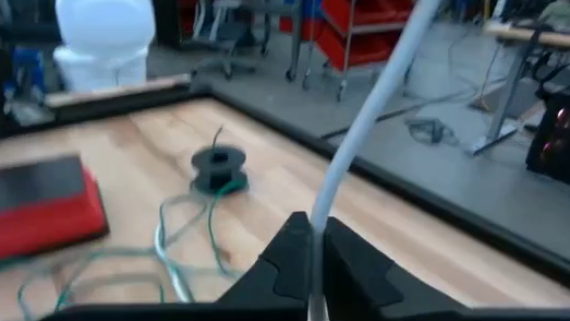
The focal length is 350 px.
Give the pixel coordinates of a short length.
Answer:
(316,320)

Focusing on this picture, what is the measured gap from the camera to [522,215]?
67.60 inches

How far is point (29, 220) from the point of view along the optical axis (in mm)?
311

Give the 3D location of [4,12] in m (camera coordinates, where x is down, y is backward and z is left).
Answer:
(-1.257, -2.983, 2.387)

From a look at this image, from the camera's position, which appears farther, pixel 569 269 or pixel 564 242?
pixel 564 242

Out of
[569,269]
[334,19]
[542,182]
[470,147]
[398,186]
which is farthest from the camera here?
[334,19]

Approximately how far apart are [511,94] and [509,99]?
0.04m

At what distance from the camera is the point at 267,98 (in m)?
3.06

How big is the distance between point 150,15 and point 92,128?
4.696 ft

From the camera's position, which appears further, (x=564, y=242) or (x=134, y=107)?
(x=564, y=242)

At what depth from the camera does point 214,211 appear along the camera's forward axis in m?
0.40

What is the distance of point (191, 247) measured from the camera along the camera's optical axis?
346mm

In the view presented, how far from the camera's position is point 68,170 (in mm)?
359

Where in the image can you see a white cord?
[316, 227]

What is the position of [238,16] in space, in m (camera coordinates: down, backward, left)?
(-1.609, -3.981, 0.529)

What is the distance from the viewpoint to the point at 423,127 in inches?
105.73

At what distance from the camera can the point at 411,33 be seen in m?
0.09

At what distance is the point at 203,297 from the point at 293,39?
3.41 metres

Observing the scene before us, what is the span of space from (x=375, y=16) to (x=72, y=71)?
94.30 inches
